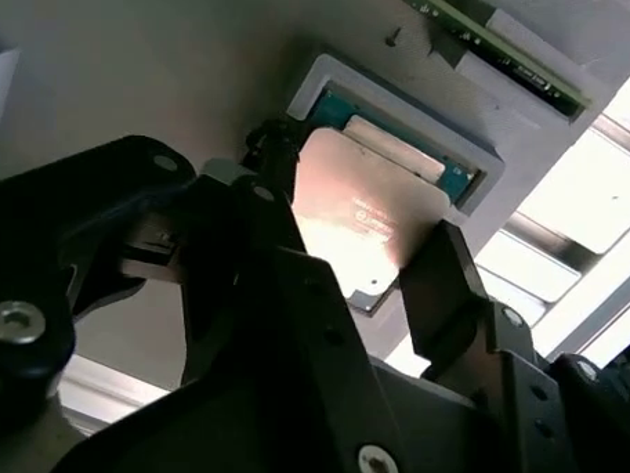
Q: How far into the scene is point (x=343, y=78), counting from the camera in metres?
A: 0.132
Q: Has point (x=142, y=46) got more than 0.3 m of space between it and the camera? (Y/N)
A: N
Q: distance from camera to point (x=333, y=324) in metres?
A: 0.087
